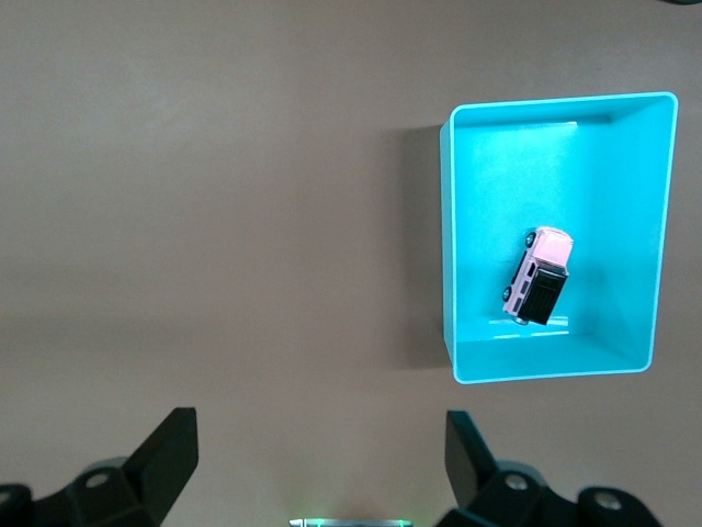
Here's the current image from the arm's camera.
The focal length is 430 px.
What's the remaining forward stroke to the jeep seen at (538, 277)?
373 mm.
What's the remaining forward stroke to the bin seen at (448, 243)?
370 mm.
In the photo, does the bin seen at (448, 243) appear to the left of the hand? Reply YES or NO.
NO.
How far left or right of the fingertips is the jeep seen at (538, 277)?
248 mm right.
